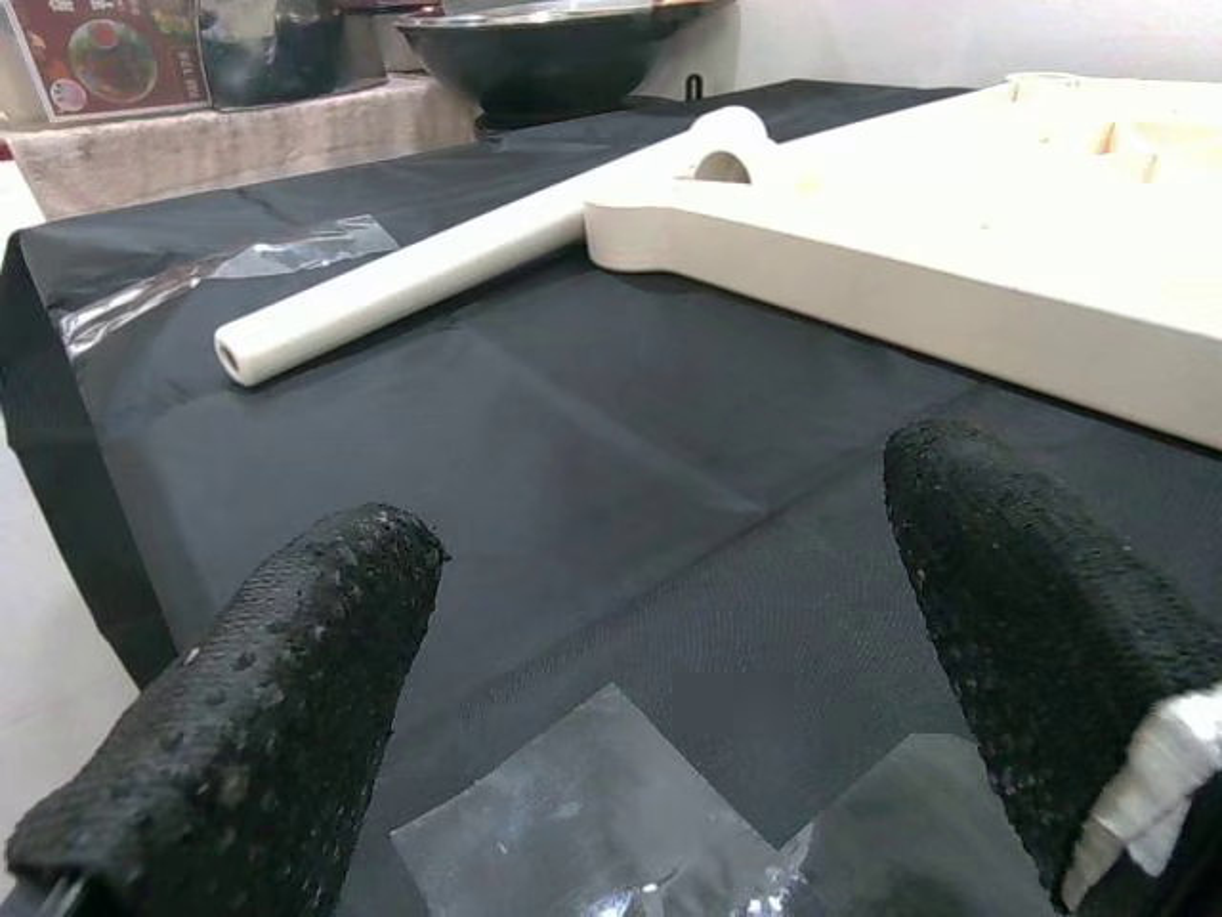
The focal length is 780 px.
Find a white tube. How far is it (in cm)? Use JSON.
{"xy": [333, 314], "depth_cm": 33.3}
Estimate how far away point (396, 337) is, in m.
0.345
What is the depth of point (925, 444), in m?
0.094
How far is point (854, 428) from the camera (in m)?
0.263
